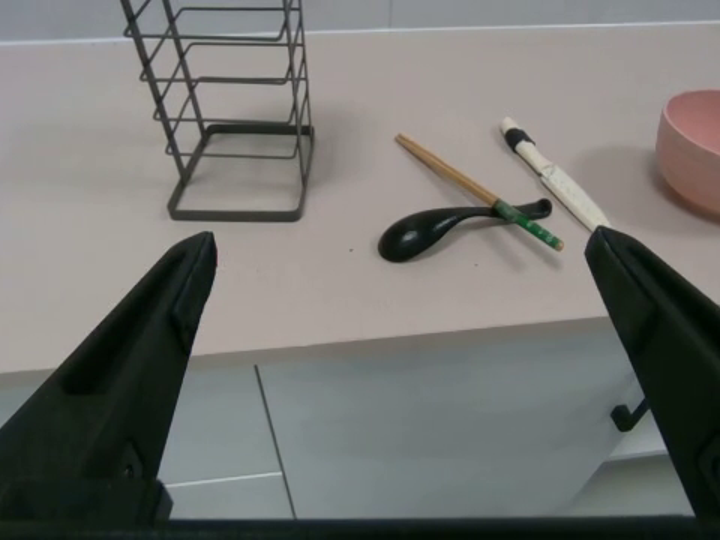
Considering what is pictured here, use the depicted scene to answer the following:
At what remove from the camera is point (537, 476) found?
0.605 metres

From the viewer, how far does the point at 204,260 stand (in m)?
0.118

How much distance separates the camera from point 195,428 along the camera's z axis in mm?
419

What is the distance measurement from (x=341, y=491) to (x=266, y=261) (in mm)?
312

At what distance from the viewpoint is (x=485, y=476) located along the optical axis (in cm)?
58.2

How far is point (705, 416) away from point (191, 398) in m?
0.365

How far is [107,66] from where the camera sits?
67.5cm

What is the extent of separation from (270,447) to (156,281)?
0.394 meters

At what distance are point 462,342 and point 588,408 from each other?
0.735 feet

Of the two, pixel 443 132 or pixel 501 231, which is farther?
pixel 443 132

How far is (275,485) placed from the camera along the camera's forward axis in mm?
527

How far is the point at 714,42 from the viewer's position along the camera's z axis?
30.54 inches

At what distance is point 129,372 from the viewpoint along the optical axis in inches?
3.27

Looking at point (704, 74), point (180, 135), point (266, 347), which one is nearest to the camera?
point (266, 347)

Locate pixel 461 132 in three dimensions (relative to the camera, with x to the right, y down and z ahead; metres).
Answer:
(0.113, -0.154, 0.550)

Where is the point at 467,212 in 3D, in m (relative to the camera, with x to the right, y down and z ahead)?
(0.088, -0.047, 0.402)

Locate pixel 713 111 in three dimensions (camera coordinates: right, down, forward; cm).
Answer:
(34.8, -15.6, 47.4)

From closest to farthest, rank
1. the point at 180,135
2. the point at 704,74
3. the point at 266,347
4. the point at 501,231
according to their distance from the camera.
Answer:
1. the point at 266,347
2. the point at 501,231
3. the point at 180,135
4. the point at 704,74

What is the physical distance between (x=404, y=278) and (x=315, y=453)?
0.213m

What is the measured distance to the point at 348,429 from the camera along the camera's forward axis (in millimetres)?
451

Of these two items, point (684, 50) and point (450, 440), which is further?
point (684, 50)

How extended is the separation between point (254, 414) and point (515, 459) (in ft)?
1.042

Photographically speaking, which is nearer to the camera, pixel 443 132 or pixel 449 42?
pixel 443 132
